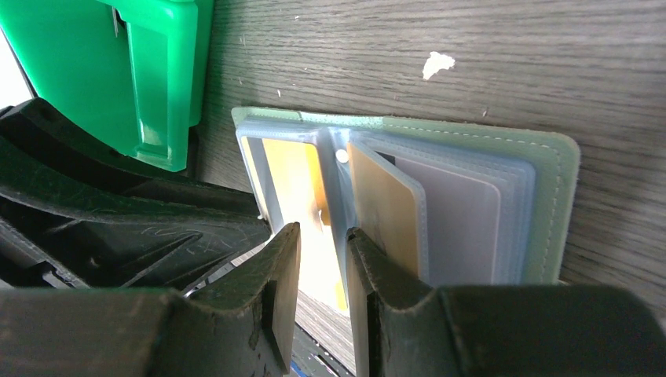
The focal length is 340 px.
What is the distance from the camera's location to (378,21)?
105 mm

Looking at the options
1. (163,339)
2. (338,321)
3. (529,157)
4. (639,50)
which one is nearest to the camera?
(163,339)

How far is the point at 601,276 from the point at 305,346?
21.7cm

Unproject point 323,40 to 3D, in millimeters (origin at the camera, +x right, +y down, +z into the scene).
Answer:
(-2, -56, 124)

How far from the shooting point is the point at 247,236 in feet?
0.581

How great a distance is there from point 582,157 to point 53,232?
0.182 metres

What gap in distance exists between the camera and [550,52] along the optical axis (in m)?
0.075

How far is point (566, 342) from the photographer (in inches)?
1.21

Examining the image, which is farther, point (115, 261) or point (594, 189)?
point (115, 261)

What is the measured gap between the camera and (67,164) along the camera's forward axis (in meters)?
0.155

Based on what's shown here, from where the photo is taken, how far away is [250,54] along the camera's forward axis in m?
0.162

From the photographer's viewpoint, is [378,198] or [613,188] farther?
[378,198]

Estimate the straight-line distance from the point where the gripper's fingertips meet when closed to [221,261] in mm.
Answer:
64

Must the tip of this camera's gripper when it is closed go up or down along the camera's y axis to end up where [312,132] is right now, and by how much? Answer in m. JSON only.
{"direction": "up", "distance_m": 0.044}

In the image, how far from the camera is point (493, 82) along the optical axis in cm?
8.6

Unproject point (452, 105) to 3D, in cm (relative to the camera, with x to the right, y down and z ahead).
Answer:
(3.5, -2.5, 9.7)

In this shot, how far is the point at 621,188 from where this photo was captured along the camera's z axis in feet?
0.245

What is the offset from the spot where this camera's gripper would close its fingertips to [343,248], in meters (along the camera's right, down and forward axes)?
(0.010, 0.009, 0.017)

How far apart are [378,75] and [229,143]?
0.133m

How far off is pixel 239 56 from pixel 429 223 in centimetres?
12.4

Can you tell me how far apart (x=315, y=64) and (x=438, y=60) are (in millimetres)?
54

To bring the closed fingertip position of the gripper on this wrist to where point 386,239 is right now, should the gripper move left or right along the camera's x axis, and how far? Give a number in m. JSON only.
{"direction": "right", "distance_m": 0.026}

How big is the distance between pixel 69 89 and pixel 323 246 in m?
0.192

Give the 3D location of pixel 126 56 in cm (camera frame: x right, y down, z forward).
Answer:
(-14.5, -9.8, 24.0)

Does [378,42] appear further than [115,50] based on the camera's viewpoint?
No

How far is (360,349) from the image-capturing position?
0.303ft

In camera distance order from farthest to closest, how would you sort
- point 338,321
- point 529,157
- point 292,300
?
point 338,321
point 292,300
point 529,157
